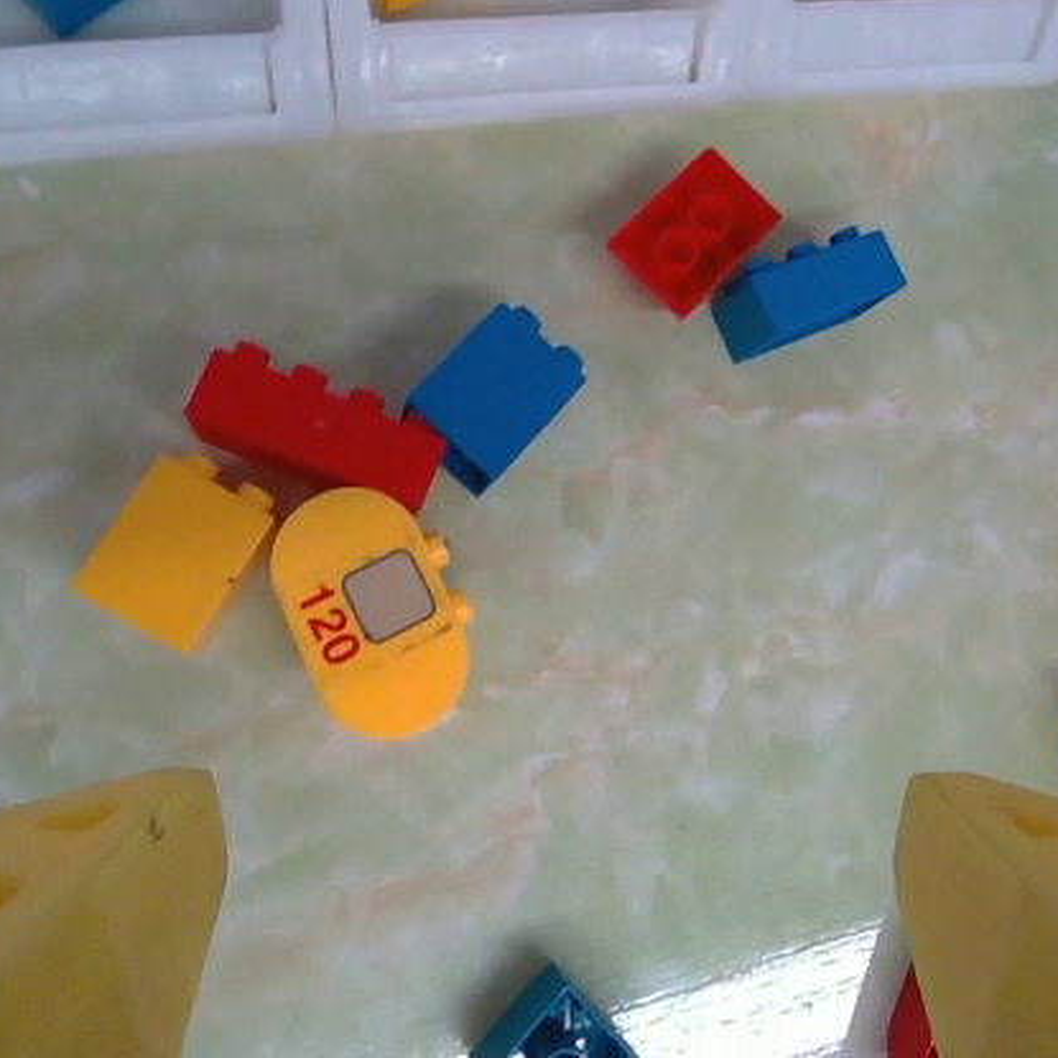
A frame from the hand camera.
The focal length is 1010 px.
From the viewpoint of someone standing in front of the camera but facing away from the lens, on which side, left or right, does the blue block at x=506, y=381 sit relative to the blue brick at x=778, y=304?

left

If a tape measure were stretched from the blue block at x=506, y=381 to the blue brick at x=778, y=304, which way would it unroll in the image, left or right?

right

